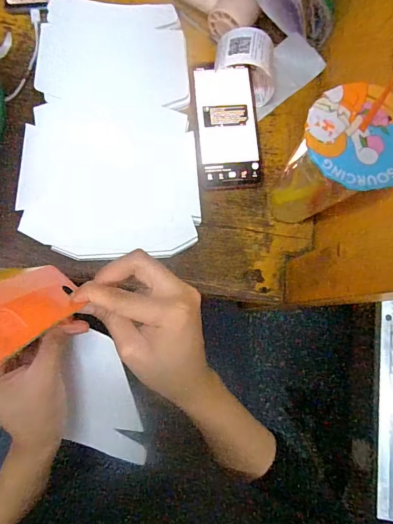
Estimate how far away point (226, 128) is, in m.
0.480
